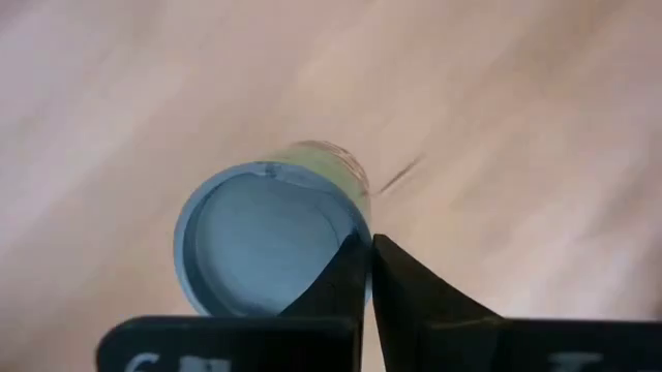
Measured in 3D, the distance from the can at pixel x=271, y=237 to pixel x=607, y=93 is 299 mm.
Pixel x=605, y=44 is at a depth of 268 mm.
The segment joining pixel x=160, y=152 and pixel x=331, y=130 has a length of 109 mm.
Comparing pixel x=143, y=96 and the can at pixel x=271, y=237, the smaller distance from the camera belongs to the can at pixel x=271, y=237.
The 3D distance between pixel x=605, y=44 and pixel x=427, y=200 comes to 200 mm.
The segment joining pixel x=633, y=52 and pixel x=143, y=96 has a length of 374 mm.
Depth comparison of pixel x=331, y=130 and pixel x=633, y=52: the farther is pixel x=633, y=52.
